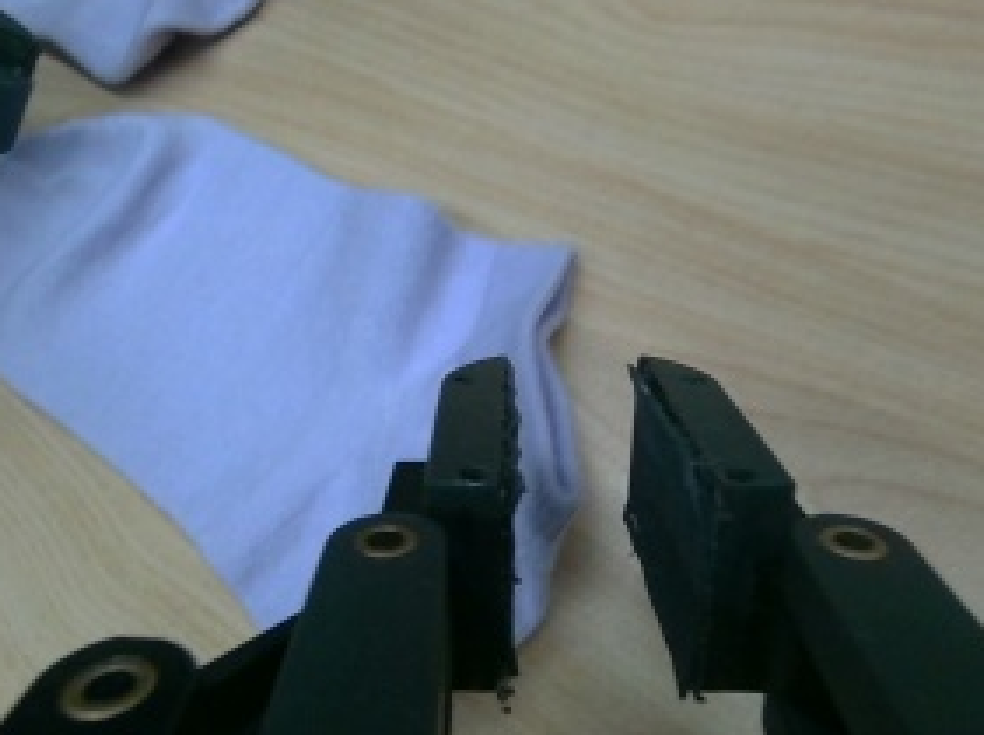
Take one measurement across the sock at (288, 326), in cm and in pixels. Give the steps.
Physical size ≈ 8.8 cm
Edges: (206, 555), (340, 183)
Apparent size = √((340 - 206)² + (555 - 183)²) = 395 px
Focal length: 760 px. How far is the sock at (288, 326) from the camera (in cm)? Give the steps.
Depth = focal length × physical size / apparent size = 760 × 8.8 / 395 = 16.9 cm
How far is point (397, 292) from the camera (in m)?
0.15
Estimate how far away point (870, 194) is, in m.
0.15
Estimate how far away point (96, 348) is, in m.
0.17
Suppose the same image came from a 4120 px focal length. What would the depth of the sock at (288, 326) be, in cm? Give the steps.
Depth = focal length × physical size / apparent size = 4120 × 8.8 / 395 = 91.8 cm
